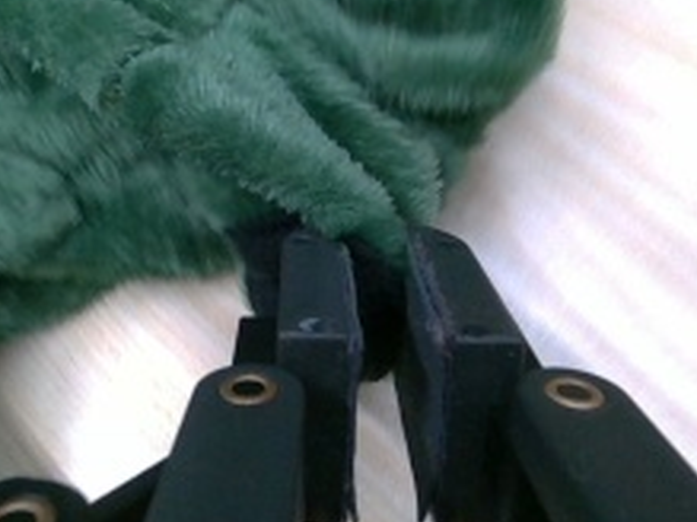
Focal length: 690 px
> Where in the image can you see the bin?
bin not visible
> The plush @ column 109, row 106 is how far from the camera? Report lengths in millimetres.
100 mm
> How far is the spot at column 517, row 399 to the spot at column 208, row 249? Report lengths in millimetres.
61 mm
